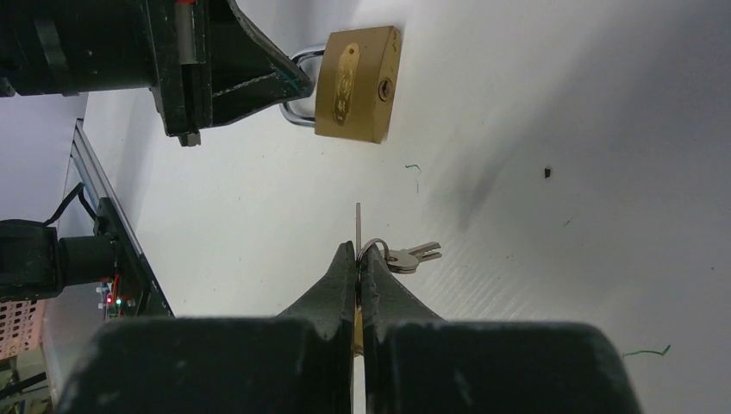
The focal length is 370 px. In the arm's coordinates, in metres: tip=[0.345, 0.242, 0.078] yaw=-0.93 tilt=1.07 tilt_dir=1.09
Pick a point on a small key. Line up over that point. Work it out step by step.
Small key: pixel (407, 265)
Going straight down, the gripper lands at: (441, 240)
Gap right in the image ≈ 0.015 m, ignoring height (the point only appears left of the landing spot because of the viewpoint)
Gap up in the image ≈ -0.006 m
Image right, in the arm's axes = (cos(yaw), sin(yaw)) = (cos(-0.93), sin(-0.93)) = (0.598, -0.802)
Image up, in the arm's axes = (-sin(yaw), cos(yaw)) = (0.802, 0.598)
Move = gap right × image right + gap up × image up = 0.015 × (0.598, -0.802) + (-0.006) × (0.802, 0.598) = (0.004, -0.016) m
Target = tip + move = (0.345, 0.242) + (0.004, -0.016) = (0.349, 0.226) m
Distance to move = √(0.004² + (-0.016)²) = 0.016 m
Lined up before the move (within 0.02 m)? 0.016 < 0.02, so yes
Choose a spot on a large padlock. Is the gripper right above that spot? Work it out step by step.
Large padlock: pixel (361, 52)
Going straight down, the gripper lands at: (441, 240)
Gap right in the image ≈ -0.042 m
Gap up in the image ≈ 0.110 m
Image right, in the arm's axes = (cos(yaw), sin(yaw)) = (cos(-0.93), sin(-0.93)) = (0.598, -0.802)
Image up, in the arm's axes = (-sin(yaw), cos(yaw)) = (0.802, 0.598)
Move = gap right × image right + gap up × image up = -0.042 × (0.598, -0.802) + 0.110 × (0.802, 0.598) = (0.063, 0.099) m
Target = tip + move = (0.345, 0.242) + (0.063, 0.099) = (0.408, 0.341) m
Distance to move = √(0.063² + 0.099²) = 0.117 m
Lined up (within 0.02 m)? 0.117 ≥ 0.02, so no
